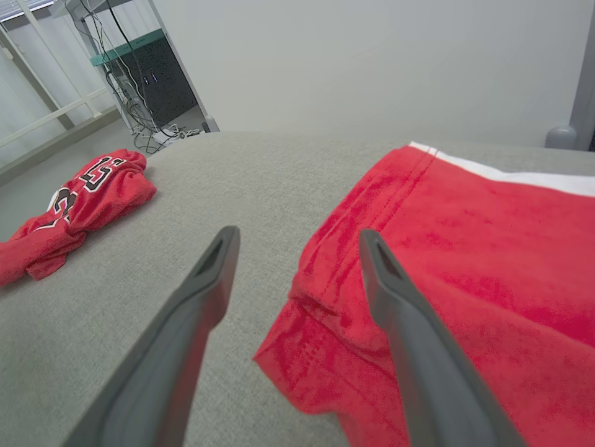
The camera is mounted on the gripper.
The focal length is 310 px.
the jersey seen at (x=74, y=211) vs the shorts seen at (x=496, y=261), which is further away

The jersey

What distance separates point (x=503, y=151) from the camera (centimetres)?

About 26.5 centimetres

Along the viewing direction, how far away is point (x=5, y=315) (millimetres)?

About 288 millimetres

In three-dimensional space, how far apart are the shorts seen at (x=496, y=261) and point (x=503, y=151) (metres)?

About 0.200 metres

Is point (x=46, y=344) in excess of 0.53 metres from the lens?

Nope

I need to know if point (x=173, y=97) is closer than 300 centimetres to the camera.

Yep

